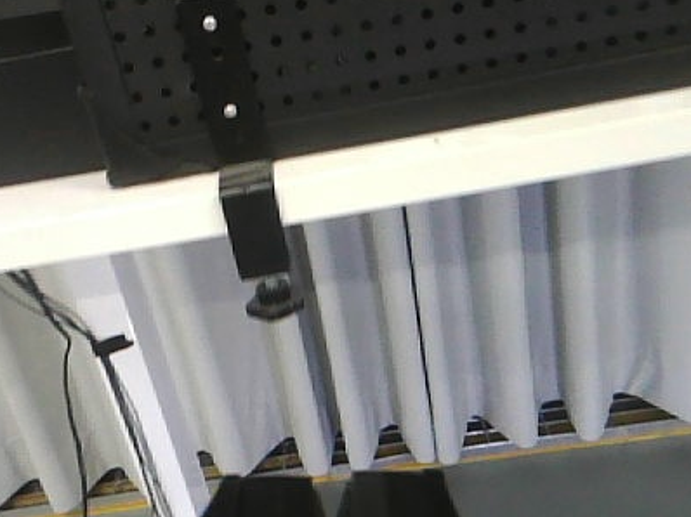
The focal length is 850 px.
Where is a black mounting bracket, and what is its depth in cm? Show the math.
Pixel: (217, 58)
Opposite edges: (220, 160), (269, 149)
Apparent size = sqrt((269 - 220)^2 + (160 - 149)^2) = 50 px
Actual size: about 2.9 cm
Depth = focal length * actual size / apparent size = 850 * 2.9 / 50 = 49.3 cm
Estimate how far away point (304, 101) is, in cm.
47.8
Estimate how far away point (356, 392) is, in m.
1.393
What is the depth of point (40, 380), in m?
1.409
